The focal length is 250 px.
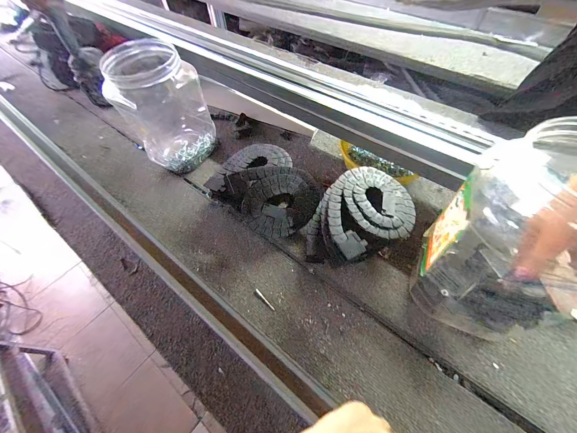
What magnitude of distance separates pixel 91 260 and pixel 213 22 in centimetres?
218.3

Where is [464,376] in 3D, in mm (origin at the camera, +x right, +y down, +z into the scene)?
(258, 235, 372)

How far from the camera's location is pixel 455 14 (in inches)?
53.70

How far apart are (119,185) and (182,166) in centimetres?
17.8

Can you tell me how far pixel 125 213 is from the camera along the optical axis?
44.2cm

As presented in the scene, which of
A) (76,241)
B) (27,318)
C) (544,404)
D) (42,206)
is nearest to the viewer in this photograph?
(544,404)

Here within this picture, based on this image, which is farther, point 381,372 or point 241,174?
point 241,174

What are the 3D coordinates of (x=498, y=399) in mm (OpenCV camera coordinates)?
(295, 257, 355)

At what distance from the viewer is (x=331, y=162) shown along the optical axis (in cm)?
61.1

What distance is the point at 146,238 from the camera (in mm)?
420

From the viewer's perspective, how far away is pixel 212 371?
393 mm

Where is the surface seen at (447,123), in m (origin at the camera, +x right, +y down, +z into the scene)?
(0.305, -0.179, 0.487)

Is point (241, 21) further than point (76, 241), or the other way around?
point (241, 21)

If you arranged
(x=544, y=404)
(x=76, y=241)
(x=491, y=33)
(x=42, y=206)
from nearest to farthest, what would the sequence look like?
(x=544, y=404) → (x=76, y=241) → (x=42, y=206) → (x=491, y=33)

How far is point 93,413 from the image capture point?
1295 mm

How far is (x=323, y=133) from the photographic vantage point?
66.6 centimetres

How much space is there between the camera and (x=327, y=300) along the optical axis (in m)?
0.44

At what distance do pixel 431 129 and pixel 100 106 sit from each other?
96.1cm

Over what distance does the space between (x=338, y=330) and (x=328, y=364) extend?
0.170ft

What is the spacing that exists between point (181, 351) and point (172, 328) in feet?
0.14

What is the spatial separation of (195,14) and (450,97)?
2.07 meters

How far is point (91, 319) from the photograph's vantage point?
1.70m

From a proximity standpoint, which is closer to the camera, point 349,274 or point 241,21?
point 349,274
